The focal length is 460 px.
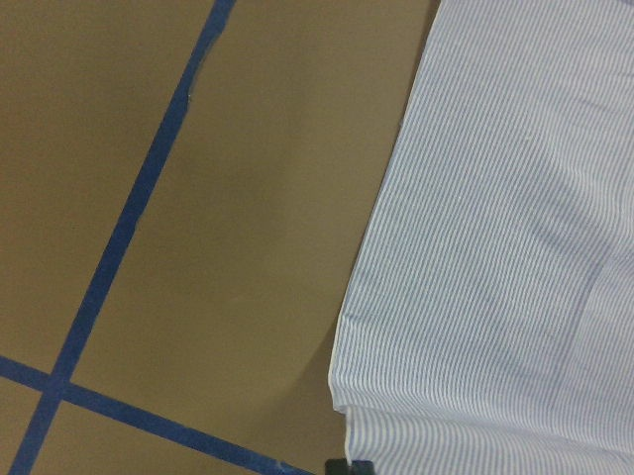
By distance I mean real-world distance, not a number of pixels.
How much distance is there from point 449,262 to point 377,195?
0.170 feet

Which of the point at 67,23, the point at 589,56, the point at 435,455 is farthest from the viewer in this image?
the point at 589,56

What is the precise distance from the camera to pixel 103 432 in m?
0.235

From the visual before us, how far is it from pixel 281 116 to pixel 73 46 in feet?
0.353

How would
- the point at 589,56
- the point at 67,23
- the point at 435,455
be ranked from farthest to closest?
the point at 589,56 → the point at 67,23 → the point at 435,455

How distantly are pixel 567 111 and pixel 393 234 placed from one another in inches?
4.59

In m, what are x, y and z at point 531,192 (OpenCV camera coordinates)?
(0.114, -0.026, 0.246)

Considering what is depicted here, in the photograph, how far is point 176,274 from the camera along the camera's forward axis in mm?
239

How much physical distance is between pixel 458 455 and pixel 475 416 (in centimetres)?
3.8

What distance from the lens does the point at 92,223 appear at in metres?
0.233

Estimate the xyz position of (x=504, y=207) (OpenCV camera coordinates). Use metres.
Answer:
(0.100, -0.018, 0.246)

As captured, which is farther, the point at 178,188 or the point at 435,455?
the point at 178,188

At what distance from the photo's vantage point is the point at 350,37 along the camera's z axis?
24.3 cm

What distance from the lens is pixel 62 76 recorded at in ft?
0.745

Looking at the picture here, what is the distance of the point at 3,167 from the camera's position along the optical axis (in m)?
0.225

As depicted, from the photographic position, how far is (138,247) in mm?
237

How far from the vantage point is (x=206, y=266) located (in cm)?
24.0

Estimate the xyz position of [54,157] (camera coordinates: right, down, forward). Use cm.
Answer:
(-13.1, -4.1, 22.9)

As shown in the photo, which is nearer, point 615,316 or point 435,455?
point 435,455

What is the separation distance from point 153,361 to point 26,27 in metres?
0.178

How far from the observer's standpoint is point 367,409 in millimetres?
226

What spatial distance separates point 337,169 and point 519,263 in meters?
0.110

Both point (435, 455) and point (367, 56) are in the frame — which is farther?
point (367, 56)
